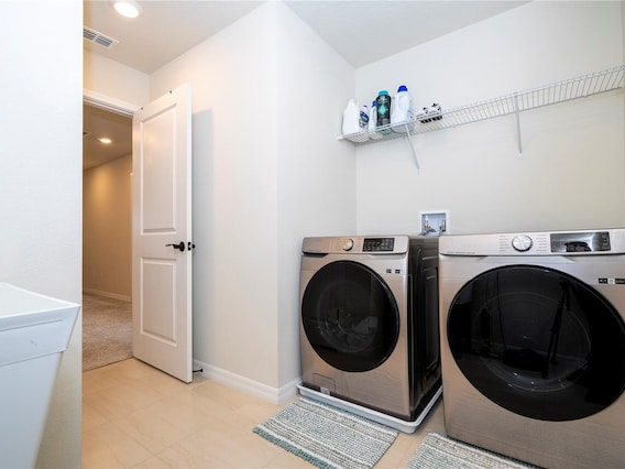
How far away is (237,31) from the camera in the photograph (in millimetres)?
1971

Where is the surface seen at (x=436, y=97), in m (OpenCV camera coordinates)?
(0.82, -0.91, 2.17)

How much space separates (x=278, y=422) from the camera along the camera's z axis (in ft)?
5.05

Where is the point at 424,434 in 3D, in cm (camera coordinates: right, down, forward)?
(51, 91, 148)

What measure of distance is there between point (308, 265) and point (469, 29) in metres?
1.81

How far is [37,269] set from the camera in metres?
1.10

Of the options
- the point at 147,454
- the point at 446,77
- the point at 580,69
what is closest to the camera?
the point at 147,454

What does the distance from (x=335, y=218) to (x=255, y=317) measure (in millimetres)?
860

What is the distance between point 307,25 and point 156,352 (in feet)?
7.83

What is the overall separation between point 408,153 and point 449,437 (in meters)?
1.68

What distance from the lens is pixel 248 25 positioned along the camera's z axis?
75.3 inches

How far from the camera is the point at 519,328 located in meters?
1.26

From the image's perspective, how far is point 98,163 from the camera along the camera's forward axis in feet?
17.5

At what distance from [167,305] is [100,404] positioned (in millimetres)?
643

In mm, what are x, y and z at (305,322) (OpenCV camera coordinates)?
(-43, 489, 1794)

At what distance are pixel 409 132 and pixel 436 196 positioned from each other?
472 millimetres

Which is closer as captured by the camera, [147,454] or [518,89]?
[147,454]

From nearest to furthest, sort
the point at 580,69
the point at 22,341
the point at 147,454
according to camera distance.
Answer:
the point at 22,341 → the point at 147,454 → the point at 580,69

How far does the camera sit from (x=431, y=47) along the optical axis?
86.7 inches

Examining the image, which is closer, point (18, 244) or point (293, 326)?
point (18, 244)

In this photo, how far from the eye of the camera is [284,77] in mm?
1833

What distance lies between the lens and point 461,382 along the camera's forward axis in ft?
4.47

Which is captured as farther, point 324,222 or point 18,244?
point 324,222
